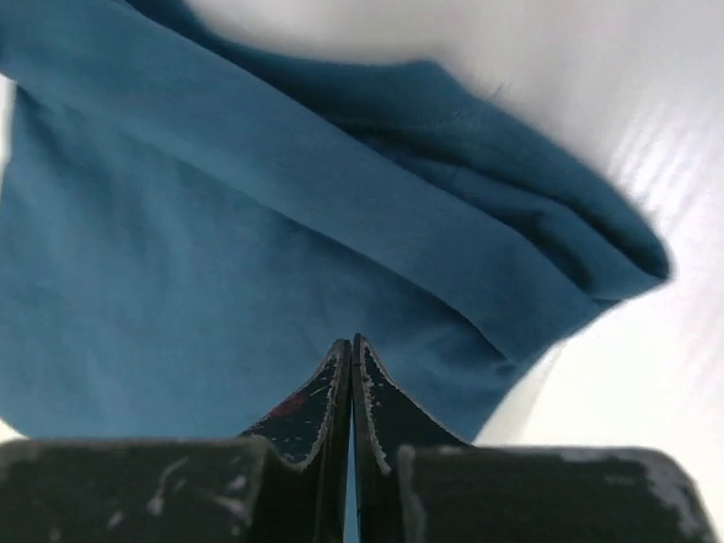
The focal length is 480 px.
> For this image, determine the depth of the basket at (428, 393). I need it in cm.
I don't see the basket anywhere in the frame.
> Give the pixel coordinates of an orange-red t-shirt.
I don't see any orange-red t-shirt in this image.
